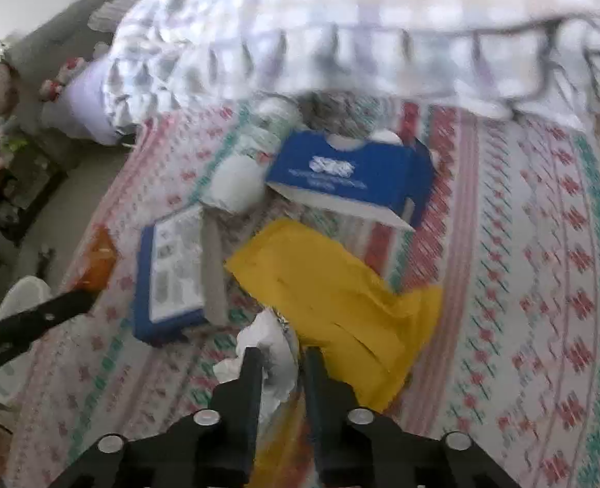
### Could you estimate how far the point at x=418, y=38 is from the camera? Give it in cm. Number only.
15.9

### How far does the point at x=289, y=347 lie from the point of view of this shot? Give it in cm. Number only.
12.0

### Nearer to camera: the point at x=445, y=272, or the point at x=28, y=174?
point at x=445, y=272

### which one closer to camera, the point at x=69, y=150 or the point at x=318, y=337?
point at x=318, y=337

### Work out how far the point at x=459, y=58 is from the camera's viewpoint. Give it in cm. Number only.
15.6

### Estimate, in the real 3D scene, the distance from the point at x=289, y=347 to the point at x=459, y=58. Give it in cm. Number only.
19.2

